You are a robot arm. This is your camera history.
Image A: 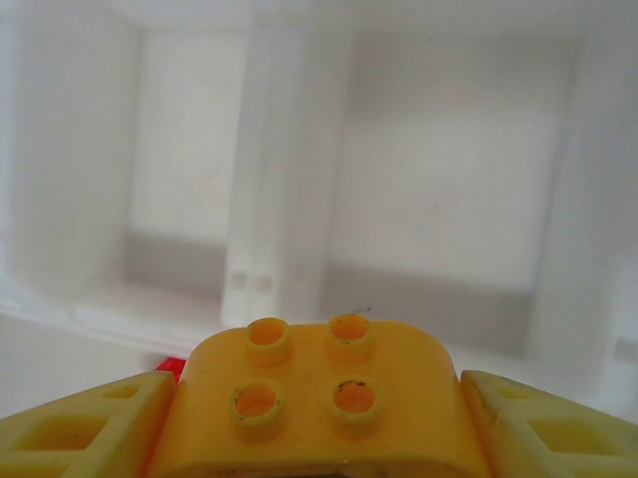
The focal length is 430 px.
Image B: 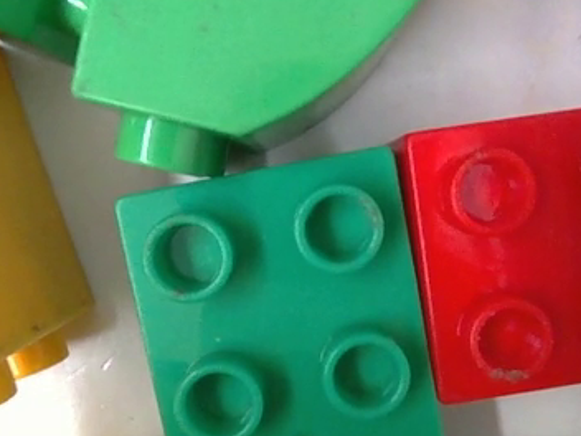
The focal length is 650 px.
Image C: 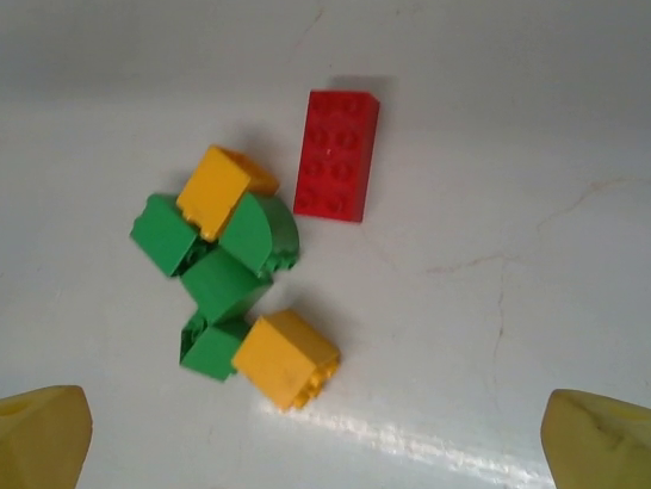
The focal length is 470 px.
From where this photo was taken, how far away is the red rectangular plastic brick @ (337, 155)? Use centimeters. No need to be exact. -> 23 cm
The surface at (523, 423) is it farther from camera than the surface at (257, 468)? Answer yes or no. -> No
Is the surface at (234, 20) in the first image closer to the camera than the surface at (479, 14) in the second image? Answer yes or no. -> No
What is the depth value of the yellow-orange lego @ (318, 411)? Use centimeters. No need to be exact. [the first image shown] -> 7 cm
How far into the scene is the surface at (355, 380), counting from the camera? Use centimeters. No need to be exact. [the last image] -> 25 cm
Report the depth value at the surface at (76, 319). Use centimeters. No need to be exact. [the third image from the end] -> 22 cm
